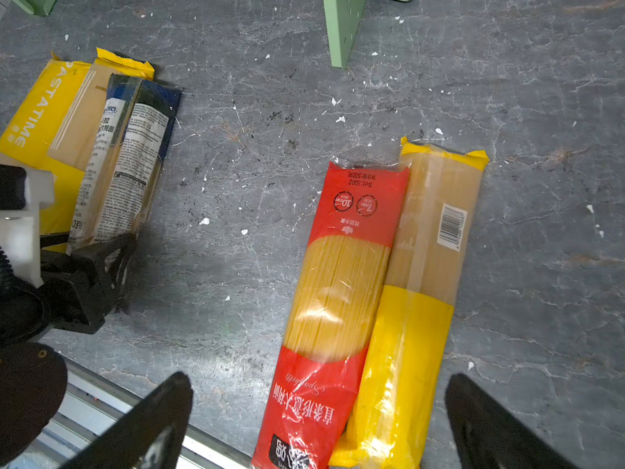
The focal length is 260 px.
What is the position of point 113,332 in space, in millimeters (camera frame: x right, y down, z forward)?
(-228, 105, 311)

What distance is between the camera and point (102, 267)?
26.1 cm

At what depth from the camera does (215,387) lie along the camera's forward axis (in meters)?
0.279

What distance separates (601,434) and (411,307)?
0.194m

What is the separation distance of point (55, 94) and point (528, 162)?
22.88 inches

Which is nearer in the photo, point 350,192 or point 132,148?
point 350,192

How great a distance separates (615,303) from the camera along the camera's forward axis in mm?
231

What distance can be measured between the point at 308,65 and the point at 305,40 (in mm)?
35

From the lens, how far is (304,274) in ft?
0.864

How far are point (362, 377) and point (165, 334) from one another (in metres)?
0.220

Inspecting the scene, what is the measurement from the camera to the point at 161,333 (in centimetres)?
30.0

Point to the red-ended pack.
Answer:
(338, 292)

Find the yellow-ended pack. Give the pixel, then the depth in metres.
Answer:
[415,325], 0.218 metres

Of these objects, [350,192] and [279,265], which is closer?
[350,192]

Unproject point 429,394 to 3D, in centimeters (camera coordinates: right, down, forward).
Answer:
(9.8, 12.5, 21.5)

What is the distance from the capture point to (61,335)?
1.055 feet

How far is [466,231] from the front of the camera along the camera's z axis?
0.795ft

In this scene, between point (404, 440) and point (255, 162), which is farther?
point (255, 162)

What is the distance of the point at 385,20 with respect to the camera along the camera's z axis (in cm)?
32.4
